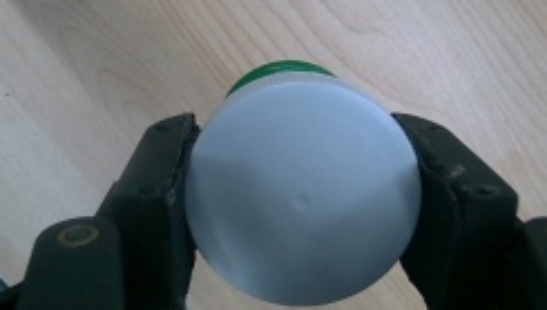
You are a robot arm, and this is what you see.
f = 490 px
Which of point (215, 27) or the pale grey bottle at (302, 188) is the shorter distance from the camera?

the pale grey bottle at (302, 188)

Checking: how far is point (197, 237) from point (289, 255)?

roughly 0.016 metres

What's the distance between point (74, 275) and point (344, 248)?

roughly 0.043 metres

